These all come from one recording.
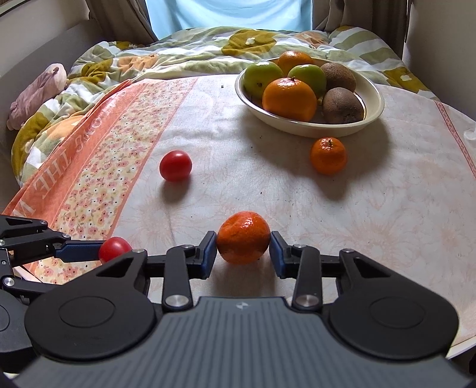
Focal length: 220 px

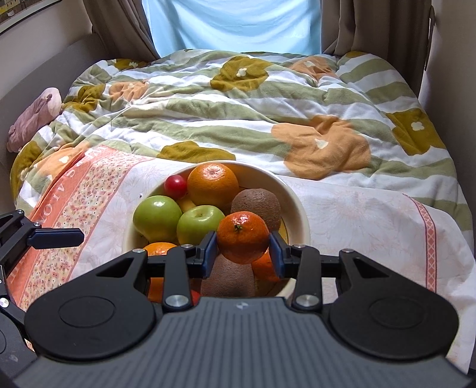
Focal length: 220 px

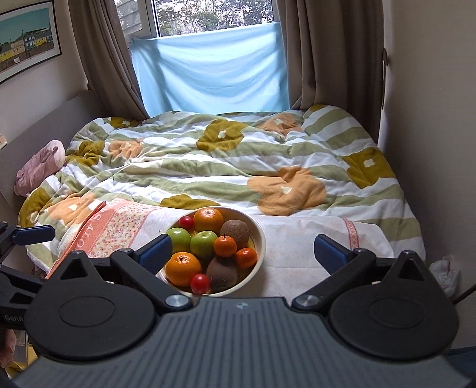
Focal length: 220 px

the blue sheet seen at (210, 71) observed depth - 1.45 m
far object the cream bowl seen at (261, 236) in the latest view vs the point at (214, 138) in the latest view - the point at (214, 138) in the latest view
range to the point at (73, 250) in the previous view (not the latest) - 0.26 m
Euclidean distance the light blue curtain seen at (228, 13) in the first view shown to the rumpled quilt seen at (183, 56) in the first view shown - 0.67 m
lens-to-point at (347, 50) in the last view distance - 1.01 m
